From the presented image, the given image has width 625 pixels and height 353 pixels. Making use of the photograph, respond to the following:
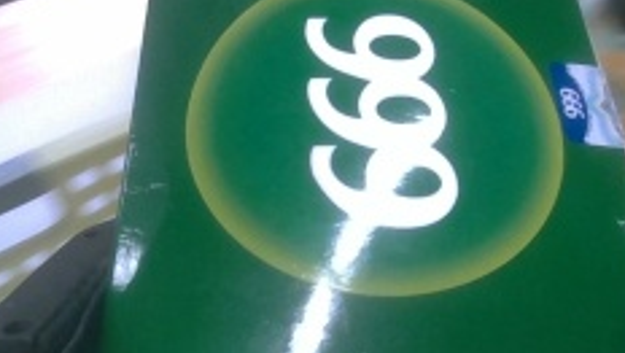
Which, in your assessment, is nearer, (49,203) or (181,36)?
(181,36)

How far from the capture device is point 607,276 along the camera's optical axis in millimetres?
67

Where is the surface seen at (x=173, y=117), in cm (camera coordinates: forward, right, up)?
(7.5, -1.8, 0.7)

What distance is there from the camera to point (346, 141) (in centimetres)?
7.3

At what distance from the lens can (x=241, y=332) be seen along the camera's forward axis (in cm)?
6.3

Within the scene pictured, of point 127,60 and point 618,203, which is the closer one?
point 618,203

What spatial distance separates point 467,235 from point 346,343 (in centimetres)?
1.9

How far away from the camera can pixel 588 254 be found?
68 millimetres

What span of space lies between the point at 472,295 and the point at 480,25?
0.123 ft

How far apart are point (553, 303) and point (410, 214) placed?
19 millimetres

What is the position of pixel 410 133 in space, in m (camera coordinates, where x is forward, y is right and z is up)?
(0.073, 0.012, 0.005)

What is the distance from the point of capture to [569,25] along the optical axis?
0.082 meters

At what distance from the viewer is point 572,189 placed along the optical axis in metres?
0.072

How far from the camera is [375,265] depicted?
0.067 m

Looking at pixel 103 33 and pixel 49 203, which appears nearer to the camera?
pixel 49 203

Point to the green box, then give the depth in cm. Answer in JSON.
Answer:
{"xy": [370, 198], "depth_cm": 7.0}

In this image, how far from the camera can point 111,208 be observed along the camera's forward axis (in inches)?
9.33

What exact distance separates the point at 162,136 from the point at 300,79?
0.062 ft
